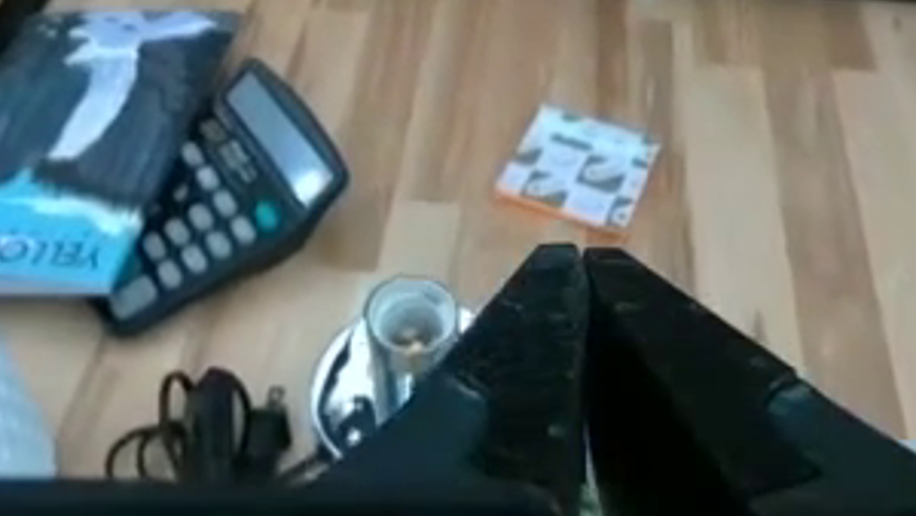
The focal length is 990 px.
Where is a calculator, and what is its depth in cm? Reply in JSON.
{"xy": [258, 175], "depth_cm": 52.3}
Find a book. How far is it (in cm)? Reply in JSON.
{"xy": [29, 190], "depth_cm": 51.9}
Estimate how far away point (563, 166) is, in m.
0.56
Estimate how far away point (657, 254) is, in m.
0.52
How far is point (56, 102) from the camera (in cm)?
57.4
